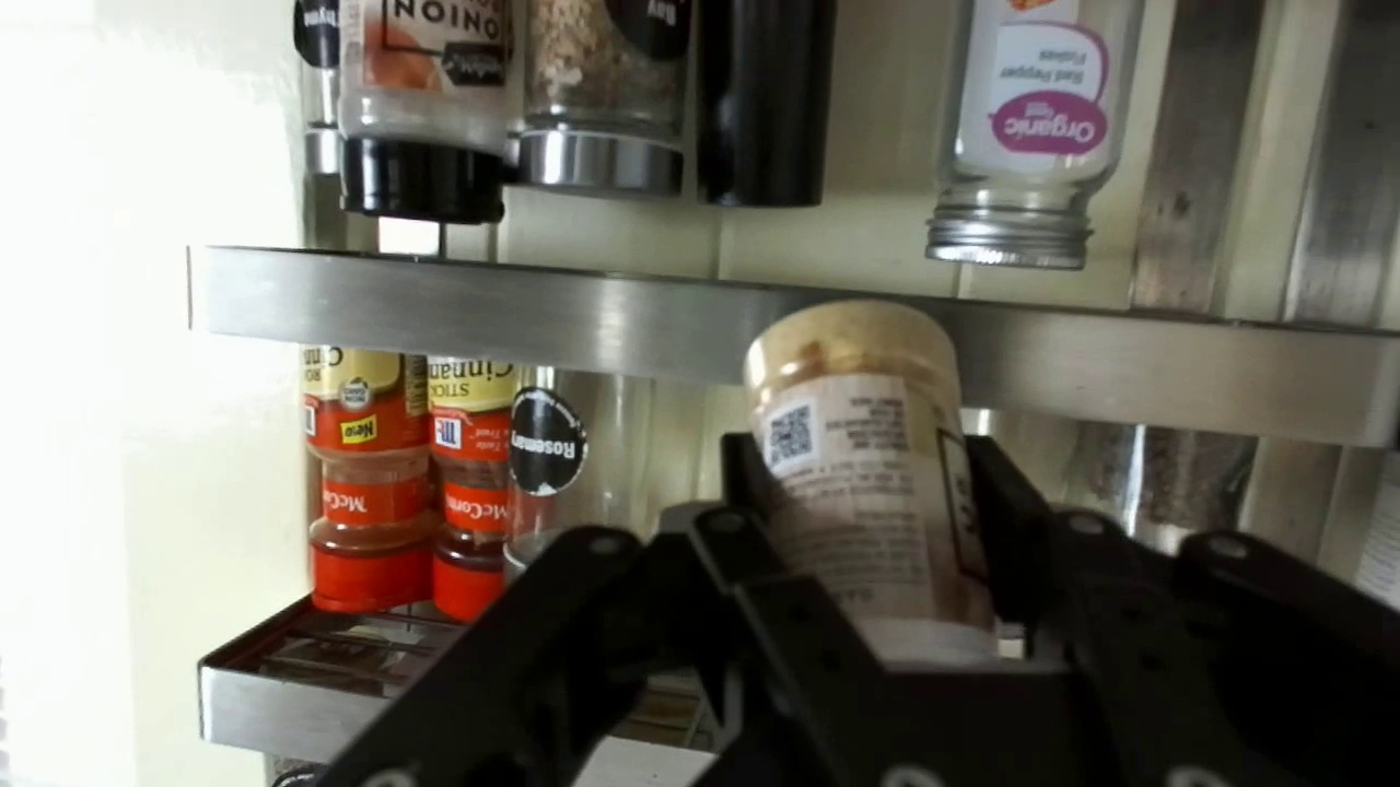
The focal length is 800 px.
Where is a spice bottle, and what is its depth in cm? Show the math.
Location: (875, 509)
Edges: (770, 502), (968, 472)
Size in the image = √((968 - 770)² + (502 - 472)²) = 200 px
True size ≈ 3.7 cm
Distance = focal length · true size / size in the image = 800 · 3.7 / 200 = 14.8 cm
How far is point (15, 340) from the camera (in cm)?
31.9
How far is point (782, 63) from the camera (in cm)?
22.1
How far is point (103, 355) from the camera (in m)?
0.312
